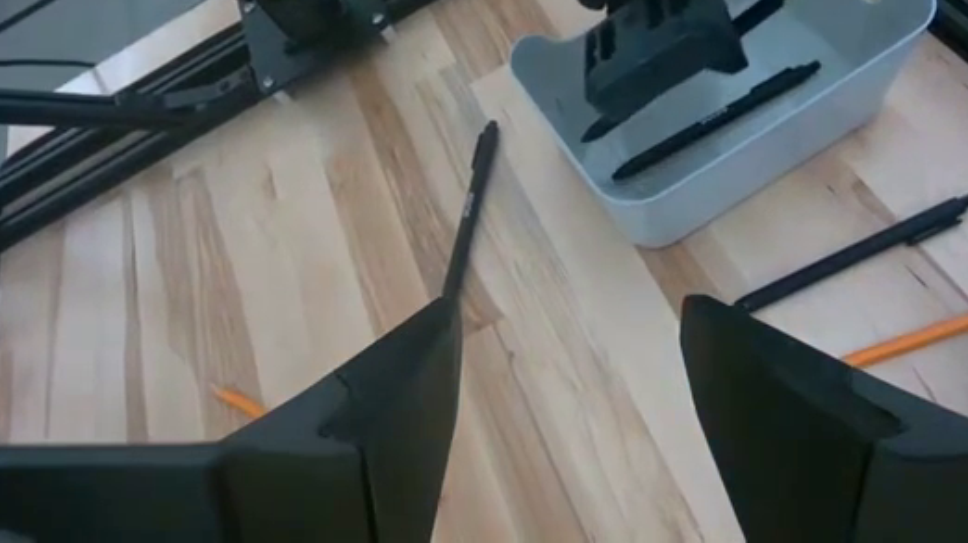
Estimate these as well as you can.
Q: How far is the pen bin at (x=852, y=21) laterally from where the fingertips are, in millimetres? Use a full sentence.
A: The sideways correction needed to align the end effector with the pen bin at (x=852, y=21) is 187 millimetres right.
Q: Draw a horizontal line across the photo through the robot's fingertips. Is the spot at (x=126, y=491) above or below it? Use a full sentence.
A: In the photo, the spot at (x=126, y=491) is below the robot's fingertips.
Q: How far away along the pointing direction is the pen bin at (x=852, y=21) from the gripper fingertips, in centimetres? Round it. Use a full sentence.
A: For the fingertips to be even with the pen bin at (x=852, y=21), the arm must advance 27 centimetres.
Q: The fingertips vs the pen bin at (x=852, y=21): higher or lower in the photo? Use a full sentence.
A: In the photo, the fingertips appear lower than the pen bin at (x=852, y=21).
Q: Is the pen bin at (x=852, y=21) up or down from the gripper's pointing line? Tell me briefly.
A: It's up.
